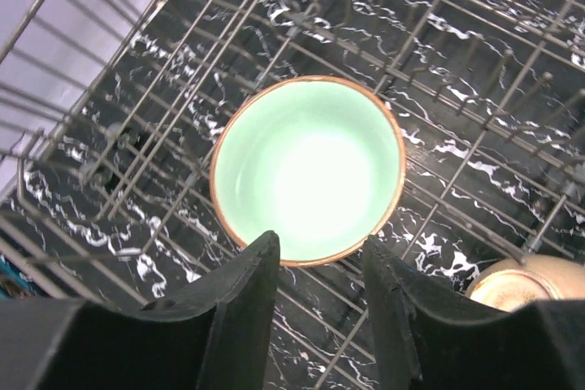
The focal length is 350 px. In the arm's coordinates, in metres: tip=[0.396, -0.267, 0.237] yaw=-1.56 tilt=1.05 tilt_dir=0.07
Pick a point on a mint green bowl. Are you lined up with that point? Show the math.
Mint green bowl: at (309, 171)
Spot straight below the gripper: (332, 244)
Offset right in the picture ≈ -0.017 m
Offset up in the picture ≈ 0.050 m
Picture right, in the arm's axes = (cos(yaw), sin(yaw)) = (cos(-1.56), sin(-1.56)) = (0.011, -1.000)
Picture up, in the arm's axes = (-sin(yaw), cos(yaw)) = (1.000, 0.011)
Move = offset right · picture right + offset up · picture up = -0.017 · (0.011, -1.000) + 0.050 · (1.000, 0.011) = (0.050, 0.018) m
New position = tip + move = (0.396, -0.267) + (0.050, 0.018) = (0.446, -0.249) m
Distance to move = √(0.050² + 0.018²) = 0.053 m
Lined up (within 0.02 m)? 0.053 ≥ 0.02, so no
